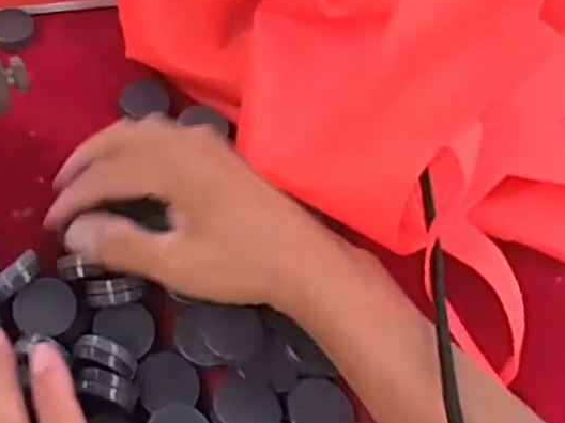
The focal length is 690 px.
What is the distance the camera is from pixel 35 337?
1.131ft

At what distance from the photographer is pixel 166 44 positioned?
44.1 centimetres

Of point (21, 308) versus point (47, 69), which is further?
point (47, 69)

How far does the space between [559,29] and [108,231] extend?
0.266m

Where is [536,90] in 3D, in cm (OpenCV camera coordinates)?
(12.9, -6.8, 41.4)

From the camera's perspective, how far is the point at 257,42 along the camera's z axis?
0.421 metres

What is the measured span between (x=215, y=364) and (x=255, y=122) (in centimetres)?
13.8

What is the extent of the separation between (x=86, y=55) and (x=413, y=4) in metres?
0.216

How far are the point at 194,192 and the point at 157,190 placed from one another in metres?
0.019

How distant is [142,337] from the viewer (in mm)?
377

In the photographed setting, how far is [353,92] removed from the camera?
1.262 ft

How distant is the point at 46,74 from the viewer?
446 millimetres

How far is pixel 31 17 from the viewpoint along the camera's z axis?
1.510 ft

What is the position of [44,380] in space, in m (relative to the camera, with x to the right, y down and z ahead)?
(-0.105, 0.075, 0.299)

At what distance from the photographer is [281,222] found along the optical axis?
350 mm

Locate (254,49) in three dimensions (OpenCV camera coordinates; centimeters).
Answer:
(-1.8, -9.9, 42.2)

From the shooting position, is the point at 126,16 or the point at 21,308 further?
the point at 126,16

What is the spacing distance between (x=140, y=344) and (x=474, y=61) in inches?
8.89

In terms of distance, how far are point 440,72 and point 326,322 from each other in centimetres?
14.0

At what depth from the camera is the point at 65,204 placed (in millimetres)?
358
